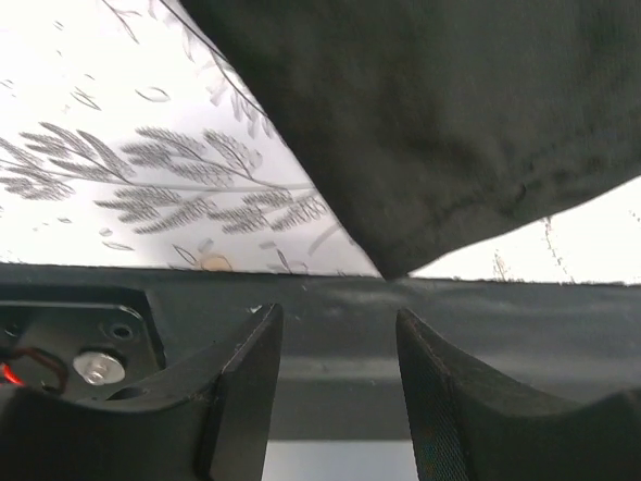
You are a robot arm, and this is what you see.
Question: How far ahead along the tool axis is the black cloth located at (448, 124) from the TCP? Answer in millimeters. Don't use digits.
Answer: twenty-eight millimetres

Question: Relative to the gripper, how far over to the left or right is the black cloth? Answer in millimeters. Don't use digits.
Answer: right by thirty-three millimetres

